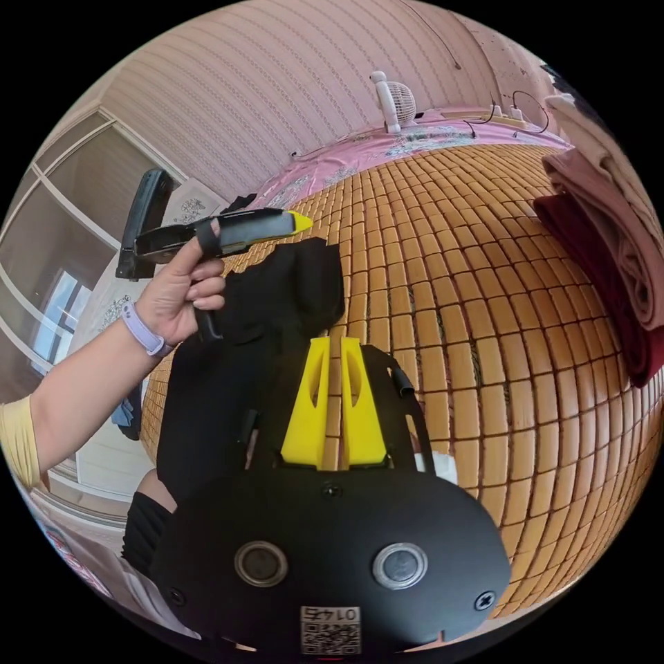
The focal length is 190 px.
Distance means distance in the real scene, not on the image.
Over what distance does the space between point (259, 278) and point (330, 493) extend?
1.131 feet

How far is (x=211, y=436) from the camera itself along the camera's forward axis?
22.4 cm

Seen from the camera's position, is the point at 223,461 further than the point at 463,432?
Yes

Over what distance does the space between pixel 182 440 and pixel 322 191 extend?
628mm

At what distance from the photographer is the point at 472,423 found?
0.343 ft

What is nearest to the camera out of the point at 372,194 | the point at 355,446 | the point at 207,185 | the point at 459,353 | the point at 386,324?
the point at 355,446

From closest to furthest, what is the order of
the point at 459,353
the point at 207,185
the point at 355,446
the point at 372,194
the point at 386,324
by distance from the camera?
the point at 355,446
the point at 459,353
the point at 386,324
the point at 372,194
the point at 207,185

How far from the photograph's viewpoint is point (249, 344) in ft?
0.863

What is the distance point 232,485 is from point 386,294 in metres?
0.186

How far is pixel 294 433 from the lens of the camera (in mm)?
64

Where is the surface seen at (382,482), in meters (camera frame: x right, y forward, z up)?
(0.014, 0.045, -0.041)

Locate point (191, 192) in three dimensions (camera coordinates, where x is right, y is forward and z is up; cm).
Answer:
(-112.7, 101.7, 115.5)

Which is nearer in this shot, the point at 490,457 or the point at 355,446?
the point at 355,446

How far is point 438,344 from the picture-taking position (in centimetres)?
14.0

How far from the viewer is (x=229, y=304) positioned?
0.352m

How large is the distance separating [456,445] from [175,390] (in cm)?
49.0

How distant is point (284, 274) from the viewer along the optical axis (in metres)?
0.281

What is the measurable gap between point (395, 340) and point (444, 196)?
23.1 centimetres

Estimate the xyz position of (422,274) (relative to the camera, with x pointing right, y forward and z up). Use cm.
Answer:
(8.8, 17.4, 6.3)

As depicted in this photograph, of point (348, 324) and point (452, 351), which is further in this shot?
point (348, 324)

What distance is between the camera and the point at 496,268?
136 millimetres

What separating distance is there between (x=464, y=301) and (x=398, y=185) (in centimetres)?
26.5

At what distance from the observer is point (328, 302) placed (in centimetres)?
20.7
